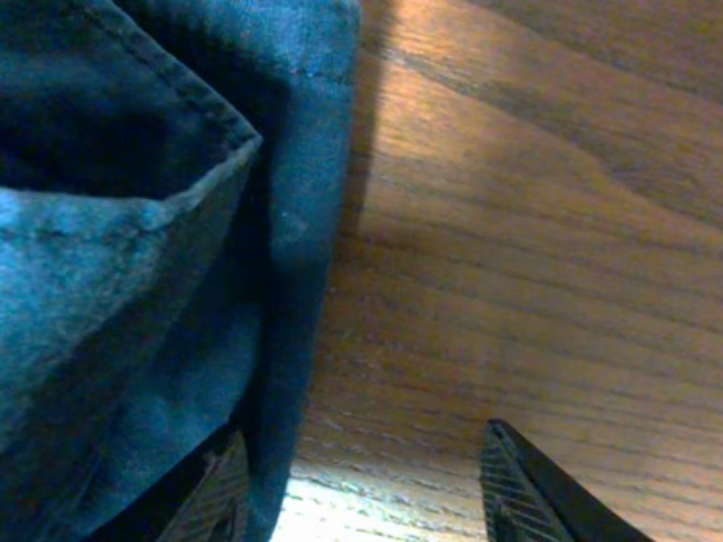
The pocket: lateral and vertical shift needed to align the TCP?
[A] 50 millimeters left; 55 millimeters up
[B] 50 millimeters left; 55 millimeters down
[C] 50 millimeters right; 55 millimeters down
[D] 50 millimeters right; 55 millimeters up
[A]
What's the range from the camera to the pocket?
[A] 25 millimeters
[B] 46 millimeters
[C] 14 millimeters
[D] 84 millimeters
[D]
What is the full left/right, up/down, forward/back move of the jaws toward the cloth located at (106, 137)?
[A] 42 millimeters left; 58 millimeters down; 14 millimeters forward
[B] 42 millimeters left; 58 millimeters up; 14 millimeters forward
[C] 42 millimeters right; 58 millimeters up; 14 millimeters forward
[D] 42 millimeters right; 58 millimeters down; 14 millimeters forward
[B]
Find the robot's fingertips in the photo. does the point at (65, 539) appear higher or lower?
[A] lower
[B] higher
[A]
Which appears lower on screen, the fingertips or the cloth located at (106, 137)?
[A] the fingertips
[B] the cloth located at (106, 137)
[A]
